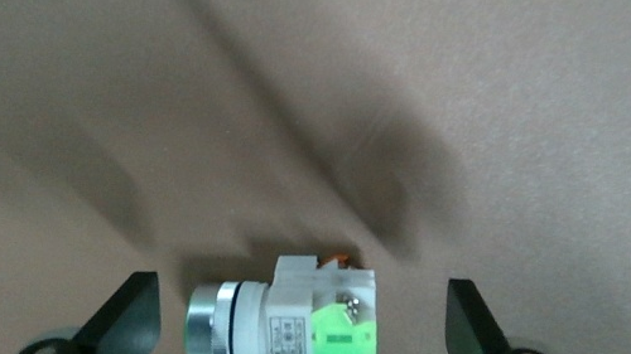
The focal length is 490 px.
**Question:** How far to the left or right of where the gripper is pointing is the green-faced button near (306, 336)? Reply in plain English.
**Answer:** The left/right gap between the gripper fingers and the green-faced button near (306, 336) measures 0.2 centimetres to the right.

